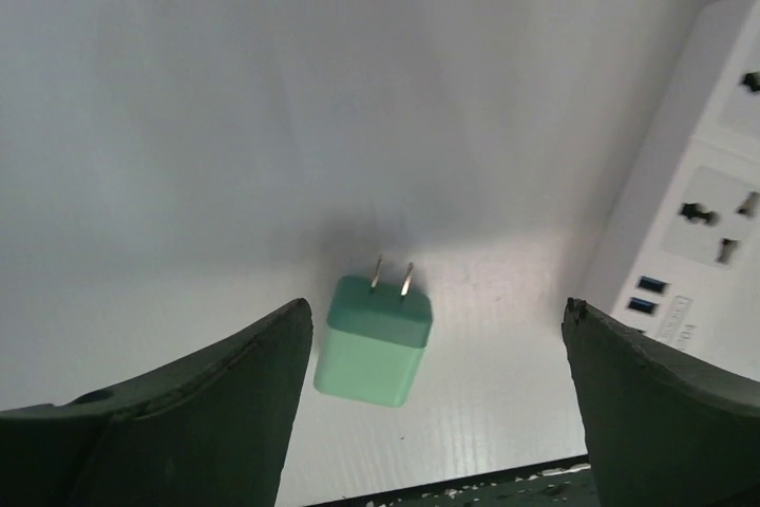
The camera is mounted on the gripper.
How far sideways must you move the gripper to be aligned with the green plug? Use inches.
The lateral move that lines the hand up with the green plug is 0.9 in to the left.
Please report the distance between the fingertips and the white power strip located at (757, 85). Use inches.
The distance separating the white power strip from the fingertips is 5.5 in.
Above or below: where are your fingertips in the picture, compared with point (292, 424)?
In the picture, the fingertips are above point (292, 424).
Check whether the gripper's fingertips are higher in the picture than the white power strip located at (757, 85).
No.
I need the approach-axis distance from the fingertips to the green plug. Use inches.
The green plug lies ahead of the gripper tips, along the gripper axis, by 0.6 in.
